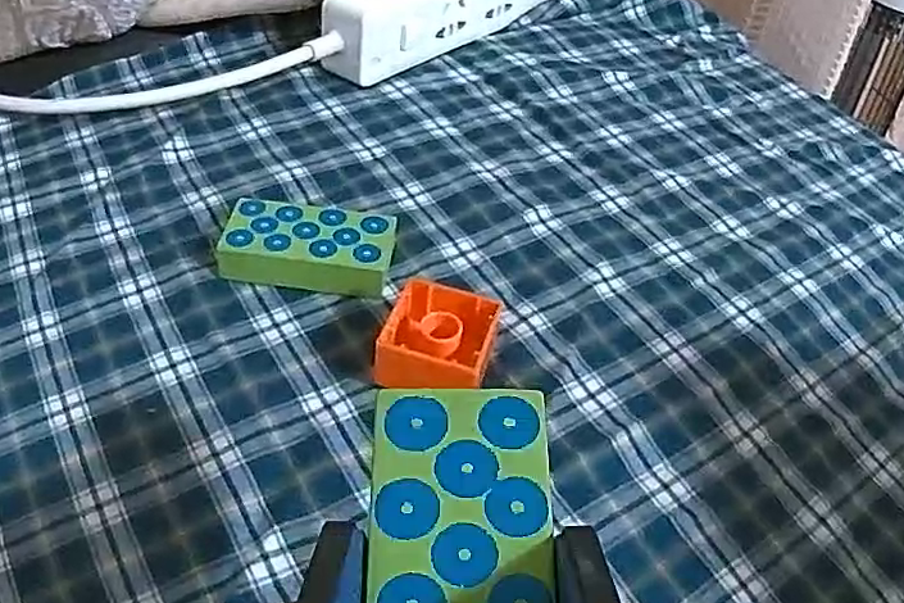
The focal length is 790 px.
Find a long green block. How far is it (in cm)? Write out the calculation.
Position in the image: (276, 243)
Opposite edges: (220, 236), (391, 256)
Span in pixels = √((391 - 220)² + (256 - 236)²) = 172 px
True span ≈ 6.2 cm
Distance from the camera = focal length × true span / span in pixels = 790 × 6.2 / 172 = 28.5 cm
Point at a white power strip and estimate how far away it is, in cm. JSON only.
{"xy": [404, 23], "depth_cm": 36.9}
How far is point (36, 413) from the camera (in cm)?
22.8
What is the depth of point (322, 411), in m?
0.241
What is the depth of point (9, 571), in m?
0.191
